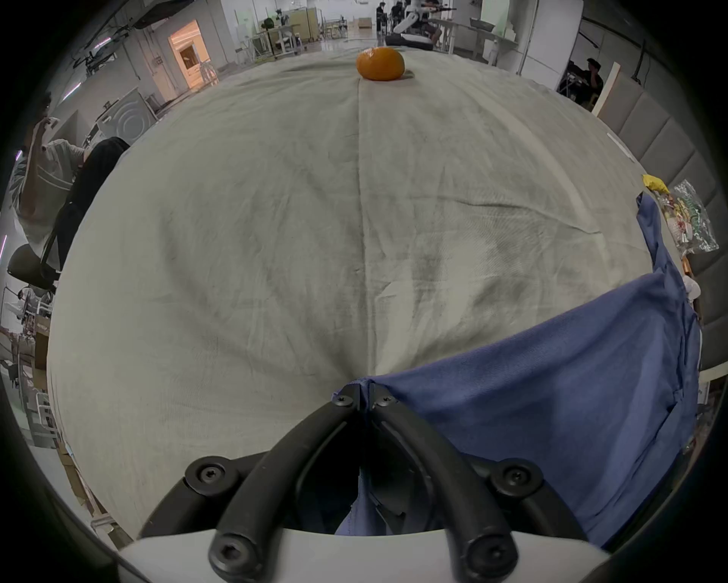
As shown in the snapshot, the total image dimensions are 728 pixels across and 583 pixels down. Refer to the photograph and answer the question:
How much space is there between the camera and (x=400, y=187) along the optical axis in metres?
0.134

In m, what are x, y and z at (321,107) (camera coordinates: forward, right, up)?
(0.187, -0.050, 0.214)

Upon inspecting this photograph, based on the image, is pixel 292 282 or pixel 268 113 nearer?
pixel 292 282

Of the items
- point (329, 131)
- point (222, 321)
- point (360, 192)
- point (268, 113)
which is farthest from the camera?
point (268, 113)

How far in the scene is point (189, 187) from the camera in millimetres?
154

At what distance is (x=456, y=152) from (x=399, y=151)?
0.167ft

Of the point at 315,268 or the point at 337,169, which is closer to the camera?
the point at 315,268

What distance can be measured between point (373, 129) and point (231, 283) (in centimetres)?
17.6

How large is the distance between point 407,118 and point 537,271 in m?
0.186

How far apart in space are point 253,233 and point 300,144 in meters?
0.099

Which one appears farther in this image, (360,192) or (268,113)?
(268,113)

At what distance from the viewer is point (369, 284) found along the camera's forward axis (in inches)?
4.41

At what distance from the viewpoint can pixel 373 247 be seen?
0.119 meters

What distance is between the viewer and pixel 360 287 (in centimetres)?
11.1

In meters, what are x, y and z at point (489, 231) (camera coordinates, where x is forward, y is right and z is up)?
(0.120, 0.080, 0.039)

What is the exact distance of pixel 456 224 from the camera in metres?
0.122

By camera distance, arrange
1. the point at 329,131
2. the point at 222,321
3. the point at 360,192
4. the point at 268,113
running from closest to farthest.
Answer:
the point at 222,321, the point at 360,192, the point at 329,131, the point at 268,113

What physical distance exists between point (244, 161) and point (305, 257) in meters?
0.135

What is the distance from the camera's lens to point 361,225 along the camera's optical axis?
0.406ft

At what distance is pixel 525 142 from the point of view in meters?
0.163

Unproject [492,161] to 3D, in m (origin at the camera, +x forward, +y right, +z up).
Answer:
(0.146, 0.113, 0.116)

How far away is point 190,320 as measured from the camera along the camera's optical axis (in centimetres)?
10.9

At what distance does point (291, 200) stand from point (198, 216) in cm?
8.7
